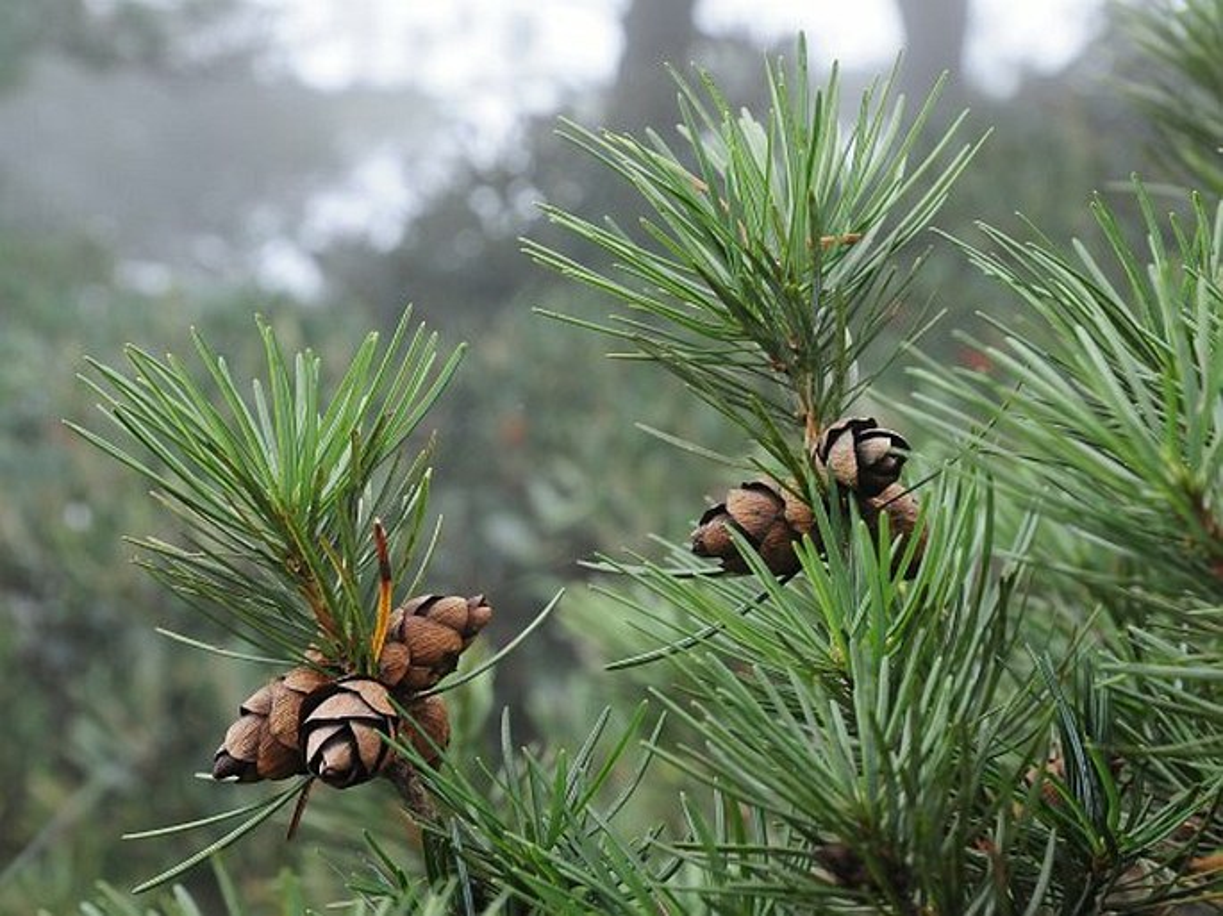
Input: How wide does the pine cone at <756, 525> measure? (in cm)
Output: About 1.4 cm across.
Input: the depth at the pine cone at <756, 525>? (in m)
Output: Close to 0.279 m.
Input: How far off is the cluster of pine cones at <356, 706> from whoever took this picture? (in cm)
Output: It's roughly 26.6 cm from the lens.
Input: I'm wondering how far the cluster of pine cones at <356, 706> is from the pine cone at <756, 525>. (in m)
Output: About 0.061 m.
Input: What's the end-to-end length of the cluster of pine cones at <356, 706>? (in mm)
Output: Maybe 45 mm.
